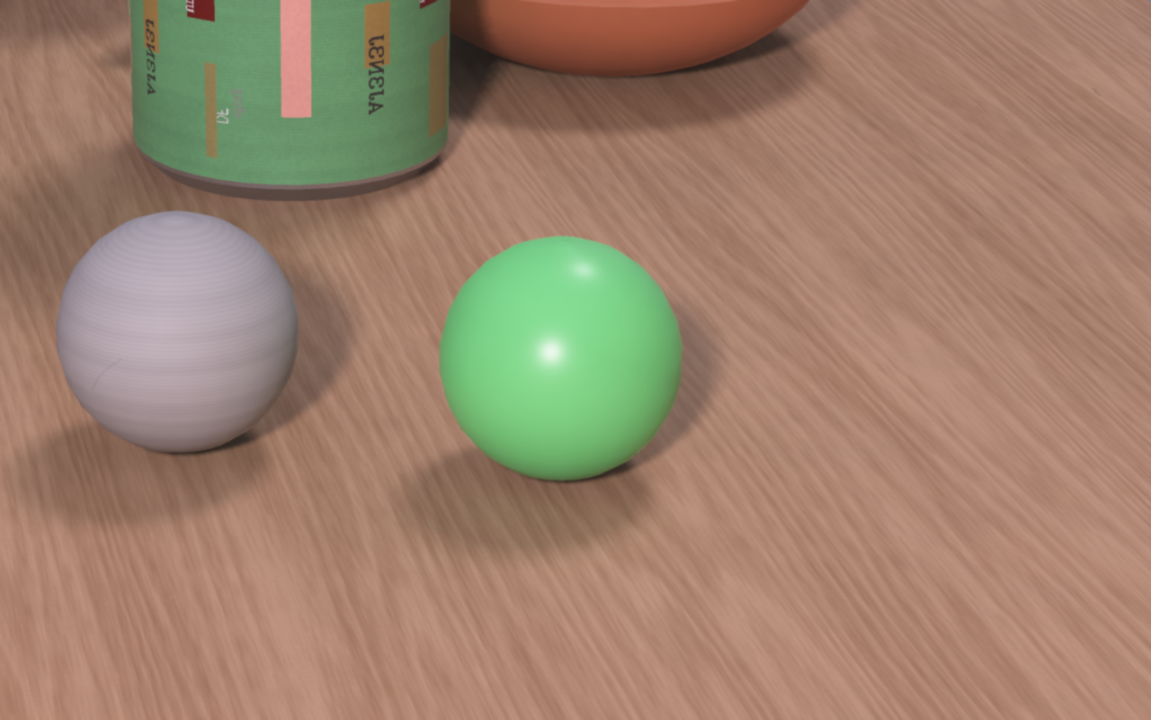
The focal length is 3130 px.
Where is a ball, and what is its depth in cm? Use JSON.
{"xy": [560, 358], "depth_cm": 49.2}
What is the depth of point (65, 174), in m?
0.646
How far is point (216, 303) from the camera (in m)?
0.500
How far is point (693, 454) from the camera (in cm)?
52.7
